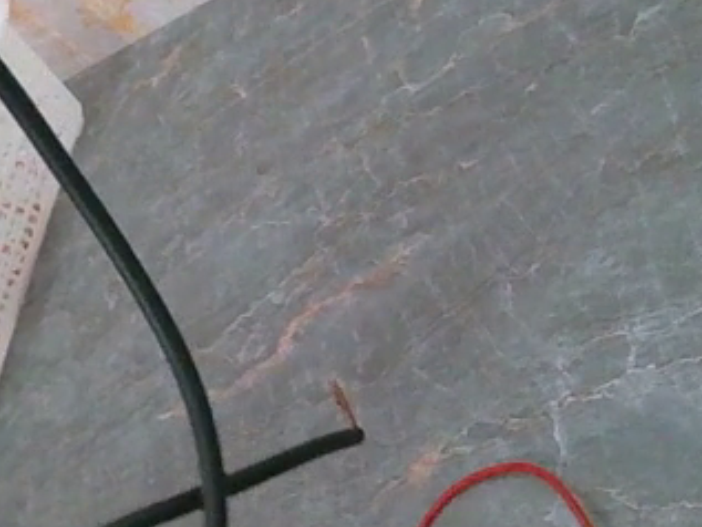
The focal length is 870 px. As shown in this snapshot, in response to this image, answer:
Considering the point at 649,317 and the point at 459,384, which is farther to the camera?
the point at 459,384

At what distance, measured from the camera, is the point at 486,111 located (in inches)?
16.33

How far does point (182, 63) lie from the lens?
2.048 feet

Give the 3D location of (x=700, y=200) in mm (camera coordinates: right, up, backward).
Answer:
(127, 23, -329)

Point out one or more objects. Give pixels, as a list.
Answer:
- black cable [202,424]

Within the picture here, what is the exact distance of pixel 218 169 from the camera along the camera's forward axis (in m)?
0.54

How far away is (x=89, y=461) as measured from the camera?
512mm

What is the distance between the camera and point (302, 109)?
1.670 ft

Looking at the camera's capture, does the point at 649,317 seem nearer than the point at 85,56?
Yes

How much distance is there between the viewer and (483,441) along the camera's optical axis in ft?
1.13

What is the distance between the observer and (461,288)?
1.254 ft

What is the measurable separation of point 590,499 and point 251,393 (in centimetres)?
19.2

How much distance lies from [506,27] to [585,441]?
0.21 meters

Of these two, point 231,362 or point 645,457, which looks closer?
point 645,457

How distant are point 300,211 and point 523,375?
0.18 metres

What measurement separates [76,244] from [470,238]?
347 mm

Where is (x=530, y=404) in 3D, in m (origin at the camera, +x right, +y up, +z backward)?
(0.069, -0.055, -0.340)

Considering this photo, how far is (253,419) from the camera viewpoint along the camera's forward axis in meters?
0.43
